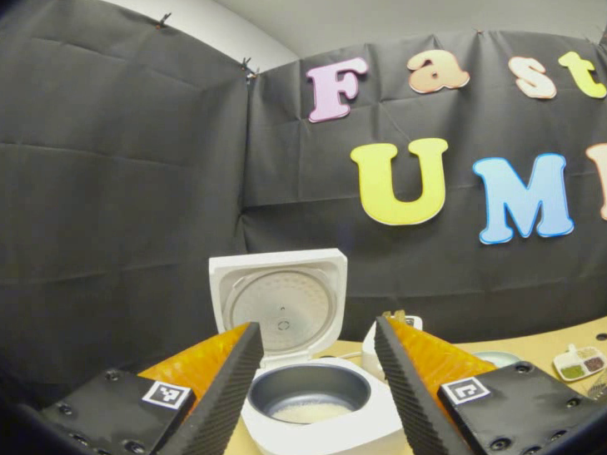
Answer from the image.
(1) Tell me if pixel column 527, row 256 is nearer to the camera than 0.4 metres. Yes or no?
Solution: No.
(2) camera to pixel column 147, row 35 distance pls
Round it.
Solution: ~70 centimetres.
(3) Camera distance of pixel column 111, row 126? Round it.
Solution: ~67 centimetres.
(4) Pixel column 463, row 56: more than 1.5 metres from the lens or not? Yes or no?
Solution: No.
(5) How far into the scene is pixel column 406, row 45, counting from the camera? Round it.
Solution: ~85 centimetres.
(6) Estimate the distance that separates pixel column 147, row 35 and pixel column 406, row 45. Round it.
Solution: ~116 centimetres.
